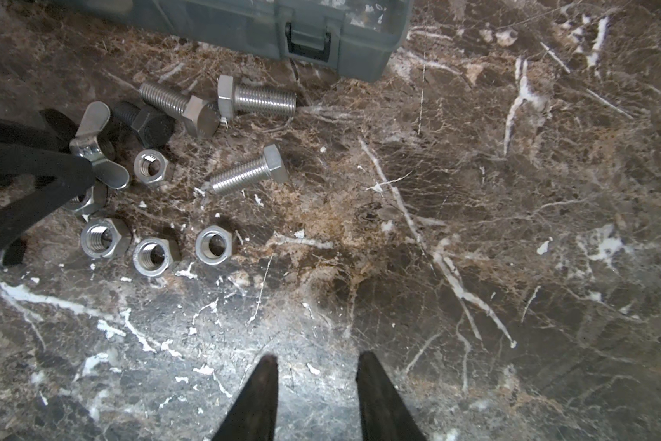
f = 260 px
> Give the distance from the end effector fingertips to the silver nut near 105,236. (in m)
0.173 metres.
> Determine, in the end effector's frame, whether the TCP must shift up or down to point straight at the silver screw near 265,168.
Up.
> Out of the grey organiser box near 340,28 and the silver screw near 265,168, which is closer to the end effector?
The silver screw.
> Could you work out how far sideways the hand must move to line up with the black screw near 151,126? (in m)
0.108 metres left.
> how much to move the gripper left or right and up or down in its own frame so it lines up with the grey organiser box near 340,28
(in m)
0.011 metres right / 0.111 metres up.
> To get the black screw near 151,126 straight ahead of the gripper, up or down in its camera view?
Up.
